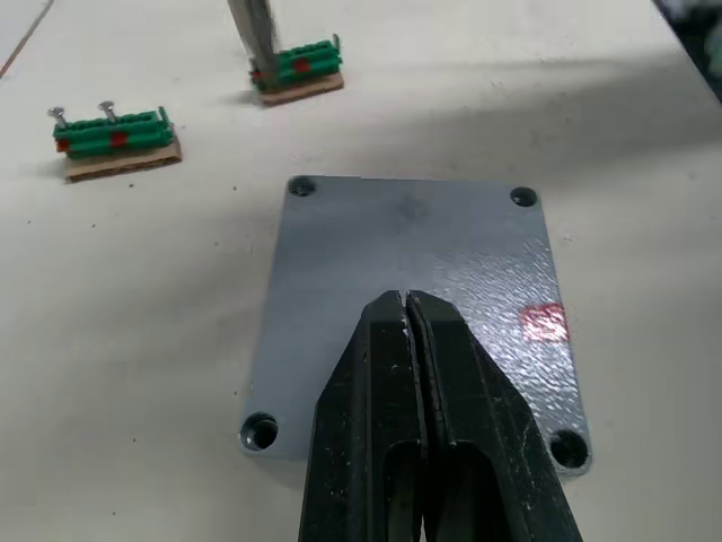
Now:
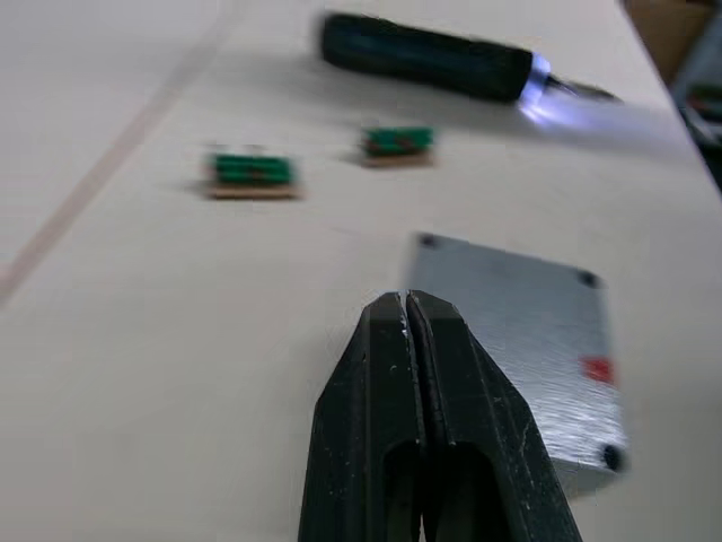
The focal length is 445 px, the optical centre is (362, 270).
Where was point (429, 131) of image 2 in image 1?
[331, 46]
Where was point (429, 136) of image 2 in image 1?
[332, 52]
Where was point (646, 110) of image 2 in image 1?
out of view
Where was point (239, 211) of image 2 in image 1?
[106, 191]
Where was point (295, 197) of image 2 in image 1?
[173, 159]
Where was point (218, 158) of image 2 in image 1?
[63, 129]
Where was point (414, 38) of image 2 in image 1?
out of view
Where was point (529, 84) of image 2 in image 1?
out of view
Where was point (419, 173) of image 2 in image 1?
[325, 101]
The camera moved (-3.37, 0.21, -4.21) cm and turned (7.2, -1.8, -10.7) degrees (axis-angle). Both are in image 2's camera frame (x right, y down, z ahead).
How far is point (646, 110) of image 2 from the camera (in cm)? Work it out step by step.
Same point in image 1: out of view, so can't triangulate
Estimated depth ~ 36.5 cm
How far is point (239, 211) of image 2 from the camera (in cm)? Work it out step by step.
Same point in image 1: (106, 191)
Lens distortion: small
With the camera's turn undone = (106, 191) rotated by (-7.2, 1.8, 10.7) degrees = (142, 205)
Parallax in x = 142 - 239 = -97 px
Pixels from centre = 142 - 362 = -220 px
Depth = (focal length * move right - pixels from centre * move ahead) / parallax = (445 * (-3.37) - (-220) * (-4.21)) / (-97) = (-1499.65 - 926.2) / (-97) = -2425.85 / (-97) = 25.0 cm
